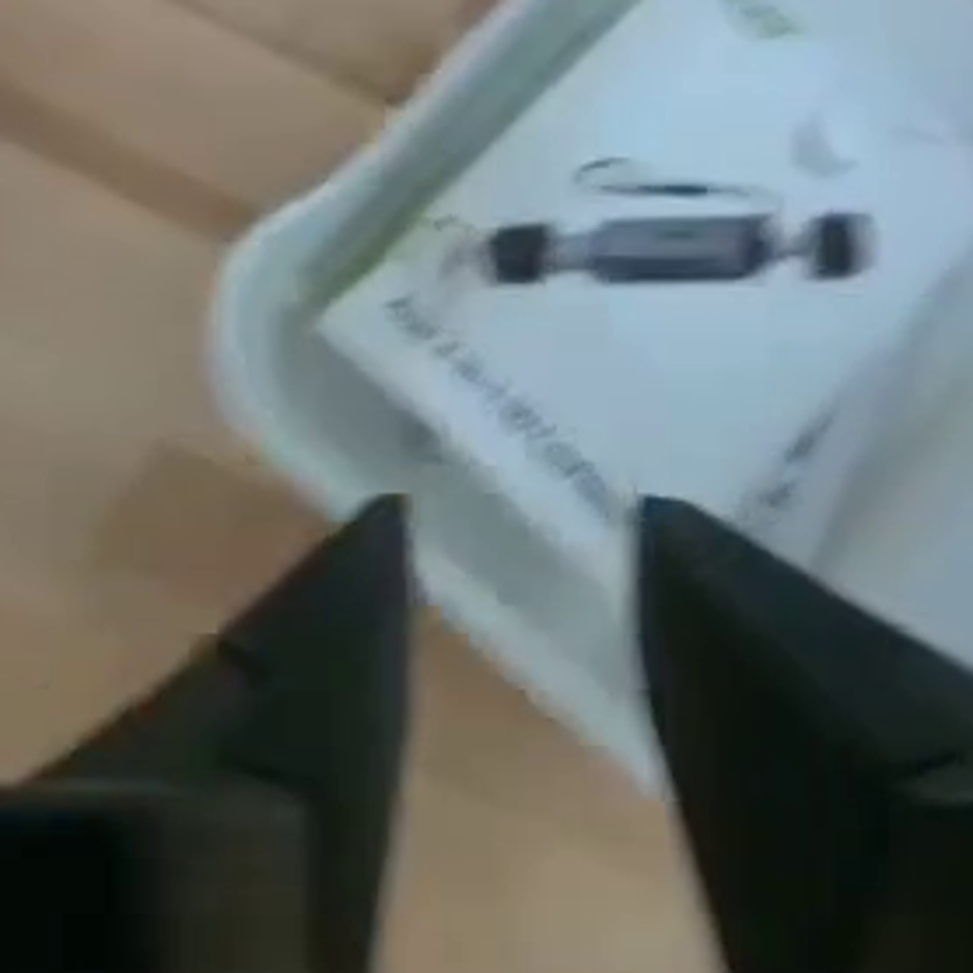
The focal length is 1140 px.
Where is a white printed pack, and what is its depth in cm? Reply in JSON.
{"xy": [638, 309], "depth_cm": 22.0}
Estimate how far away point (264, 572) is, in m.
0.246
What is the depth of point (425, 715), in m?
0.249
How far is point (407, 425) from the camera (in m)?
0.242
